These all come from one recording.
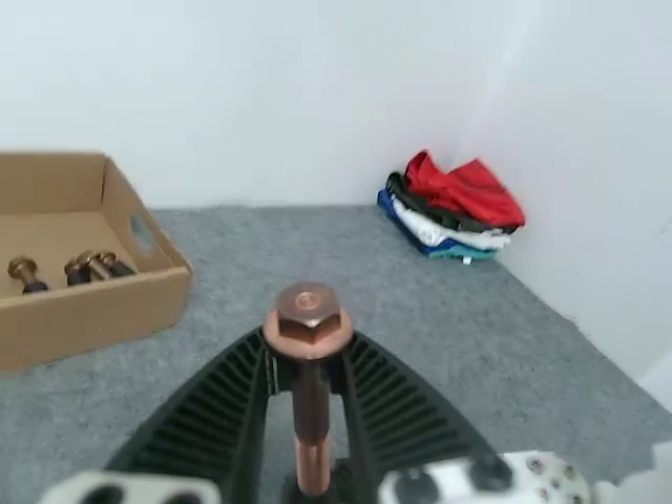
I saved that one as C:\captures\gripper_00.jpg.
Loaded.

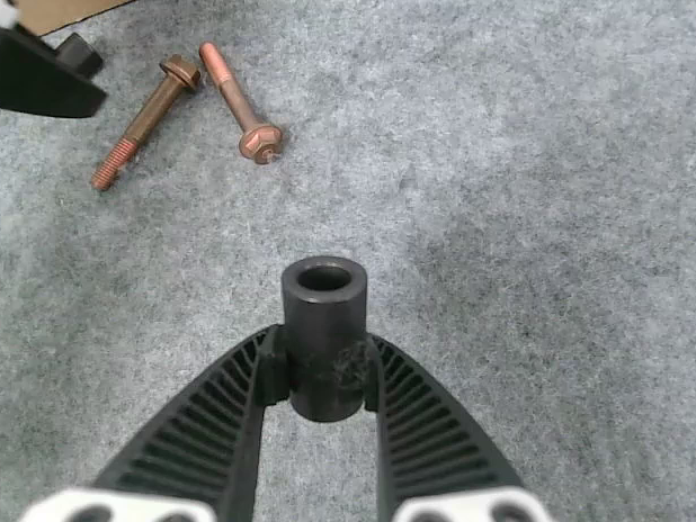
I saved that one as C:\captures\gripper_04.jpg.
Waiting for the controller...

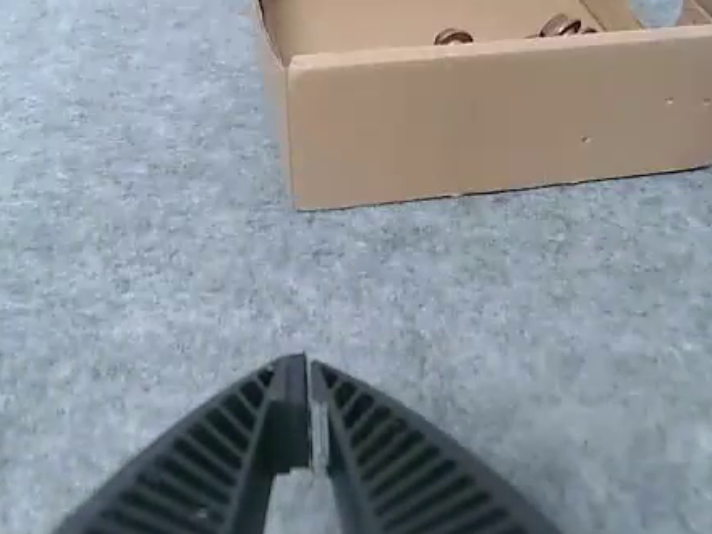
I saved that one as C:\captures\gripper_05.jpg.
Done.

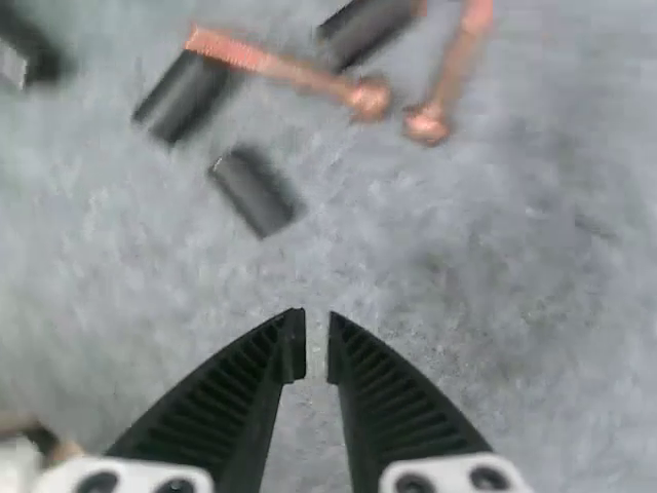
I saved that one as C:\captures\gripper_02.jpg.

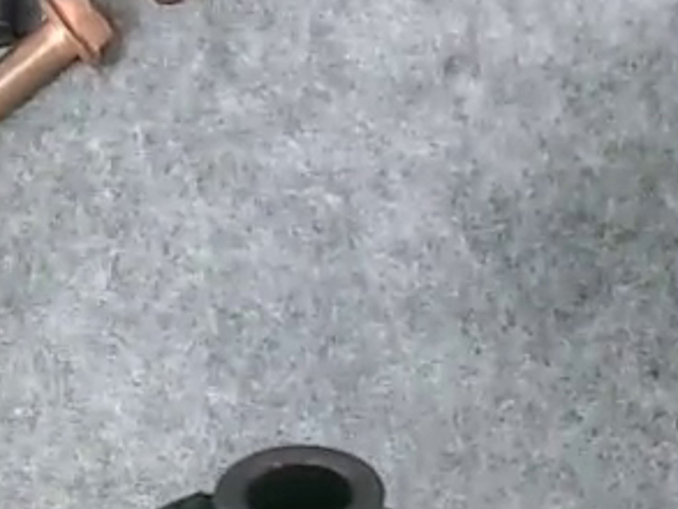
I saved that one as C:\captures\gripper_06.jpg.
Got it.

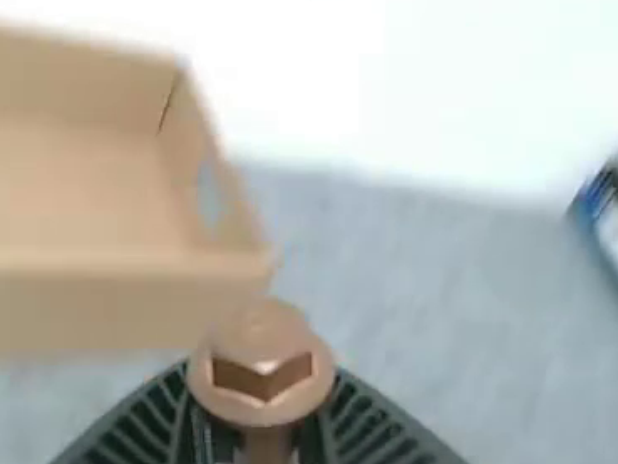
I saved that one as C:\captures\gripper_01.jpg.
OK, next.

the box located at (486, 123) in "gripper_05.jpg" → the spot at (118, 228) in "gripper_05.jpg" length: 15 cm
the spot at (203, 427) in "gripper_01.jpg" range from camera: 11 cm
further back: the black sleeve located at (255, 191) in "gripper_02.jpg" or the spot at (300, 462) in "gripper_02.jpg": the spot at (300, 462) in "gripper_02.jpg"
